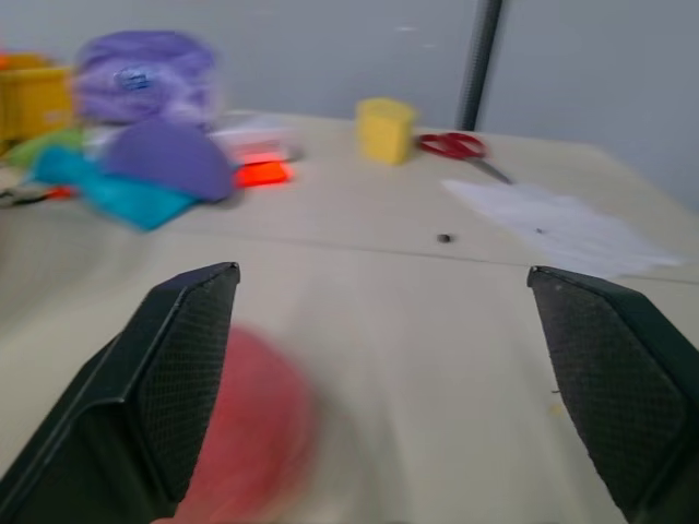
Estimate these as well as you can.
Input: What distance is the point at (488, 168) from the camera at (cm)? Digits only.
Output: 48.8
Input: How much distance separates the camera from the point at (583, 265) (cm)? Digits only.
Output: 32.7
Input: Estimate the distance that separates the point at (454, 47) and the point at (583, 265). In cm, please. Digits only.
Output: 61.9
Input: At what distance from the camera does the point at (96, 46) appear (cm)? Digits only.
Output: 39.3
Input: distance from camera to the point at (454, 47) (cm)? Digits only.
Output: 79.7
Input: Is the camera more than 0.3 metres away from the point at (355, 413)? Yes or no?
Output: no
